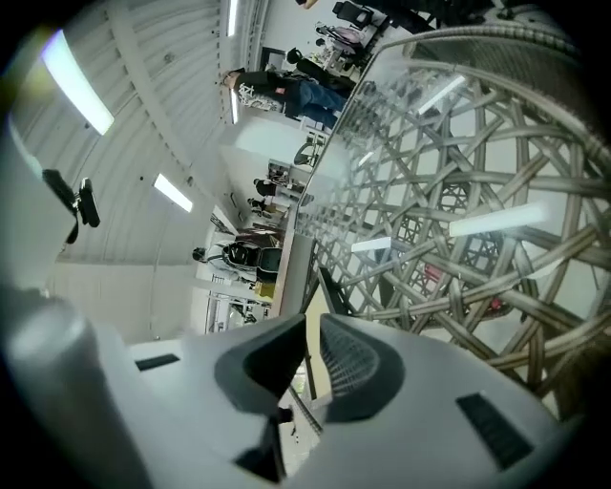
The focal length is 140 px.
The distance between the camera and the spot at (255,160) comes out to 3545 mm.
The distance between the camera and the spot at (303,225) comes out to 469 mm.
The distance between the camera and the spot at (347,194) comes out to 226 mm.
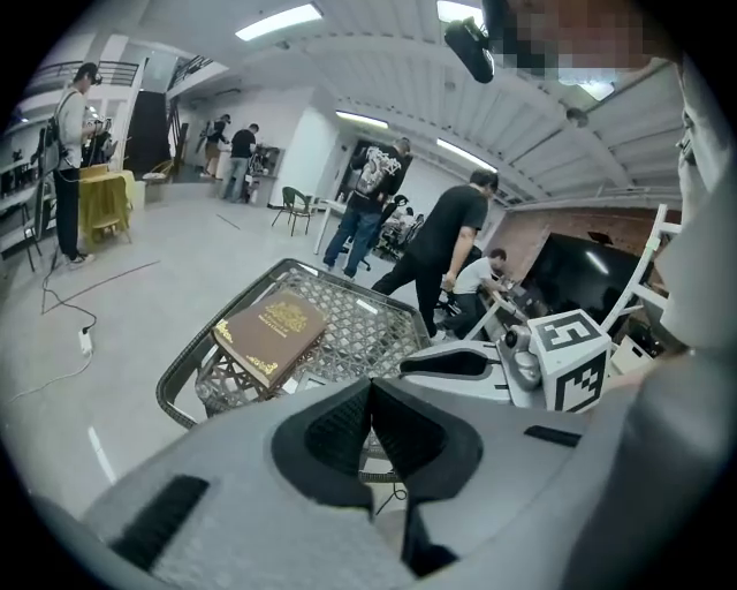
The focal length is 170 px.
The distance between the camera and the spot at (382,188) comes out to 1426 mm.
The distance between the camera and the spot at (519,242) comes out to 2639 mm.
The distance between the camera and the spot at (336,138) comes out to 3492 mm.
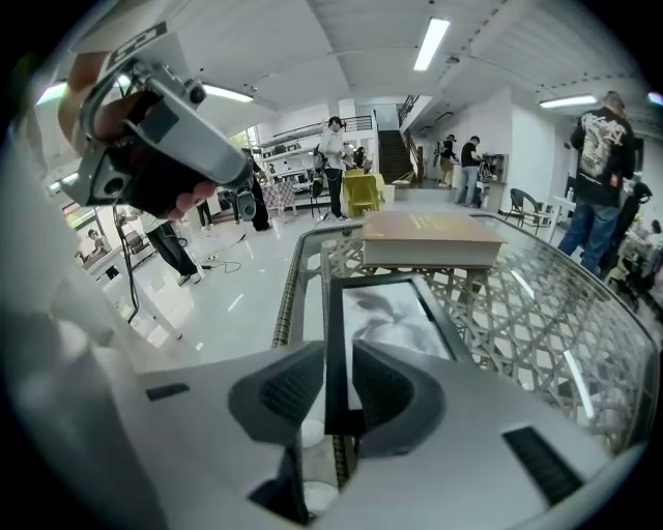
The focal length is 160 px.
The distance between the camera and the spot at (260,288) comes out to 1394 mm.
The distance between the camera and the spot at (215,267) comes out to 1799 mm.
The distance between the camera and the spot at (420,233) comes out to 197 mm.
